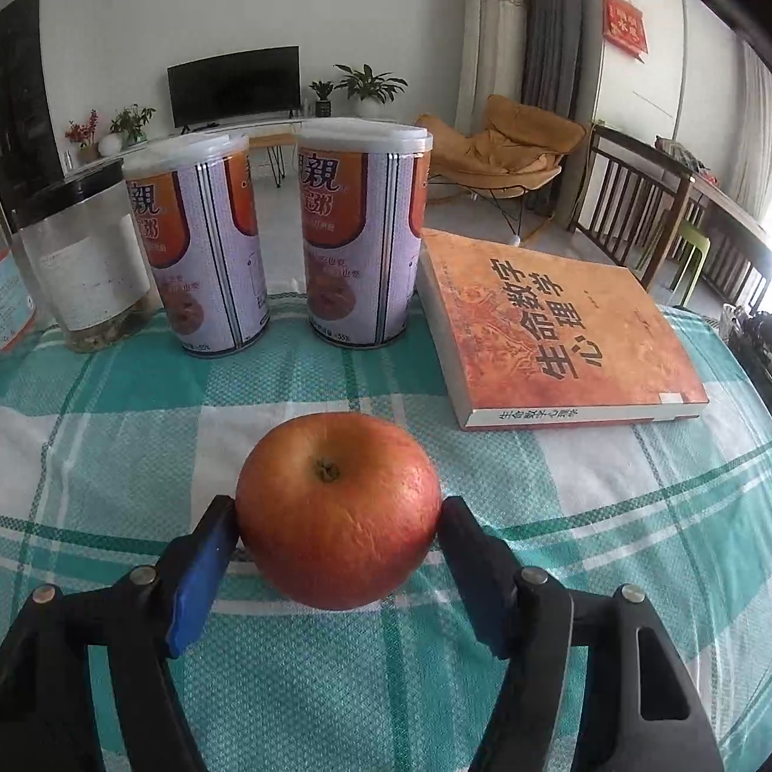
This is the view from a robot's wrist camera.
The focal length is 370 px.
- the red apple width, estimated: 6 centimetres
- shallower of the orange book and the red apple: the red apple
